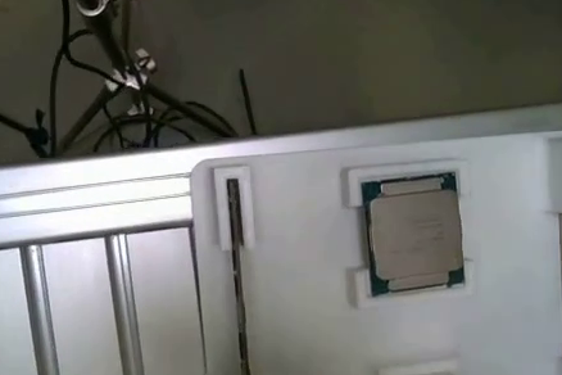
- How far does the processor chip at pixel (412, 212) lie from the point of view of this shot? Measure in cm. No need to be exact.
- about 23 cm
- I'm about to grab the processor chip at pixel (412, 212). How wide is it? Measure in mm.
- about 43 mm
